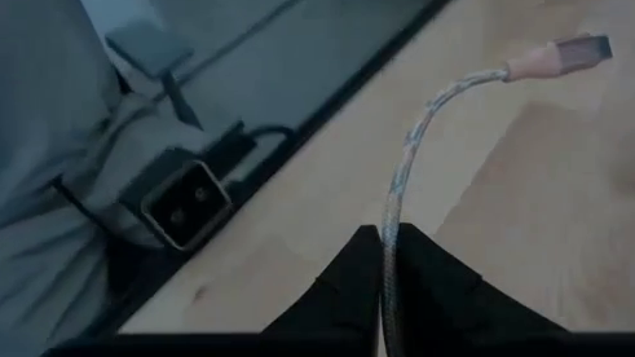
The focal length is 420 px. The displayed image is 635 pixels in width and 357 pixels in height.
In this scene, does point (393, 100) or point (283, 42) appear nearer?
point (393, 100)

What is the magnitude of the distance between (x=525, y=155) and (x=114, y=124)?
73.4 cm

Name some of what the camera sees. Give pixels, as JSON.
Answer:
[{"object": "charging cable", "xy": [401, 180]}]

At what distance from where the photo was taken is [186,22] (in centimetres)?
274.2

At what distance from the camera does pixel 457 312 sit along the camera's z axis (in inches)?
2.41

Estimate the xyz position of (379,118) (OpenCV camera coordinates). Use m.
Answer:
(0.045, -0.043, 0.299)

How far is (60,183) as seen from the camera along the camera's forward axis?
2.361ft

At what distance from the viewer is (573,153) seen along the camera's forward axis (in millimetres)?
230

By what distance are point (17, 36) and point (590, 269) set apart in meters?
0.76

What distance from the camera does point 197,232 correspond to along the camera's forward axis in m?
0.26

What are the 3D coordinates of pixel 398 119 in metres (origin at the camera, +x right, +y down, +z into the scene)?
(0.058, -0.041, 0.292)

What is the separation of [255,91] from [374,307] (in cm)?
193.3

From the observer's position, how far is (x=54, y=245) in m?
0.71

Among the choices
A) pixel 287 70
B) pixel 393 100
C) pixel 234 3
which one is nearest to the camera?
pixel 393 100

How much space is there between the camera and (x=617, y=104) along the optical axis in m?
0.24

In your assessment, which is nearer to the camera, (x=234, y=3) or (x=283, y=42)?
(x=283, y=42)

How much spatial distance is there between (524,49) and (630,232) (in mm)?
166

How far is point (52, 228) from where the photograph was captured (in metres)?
0.71
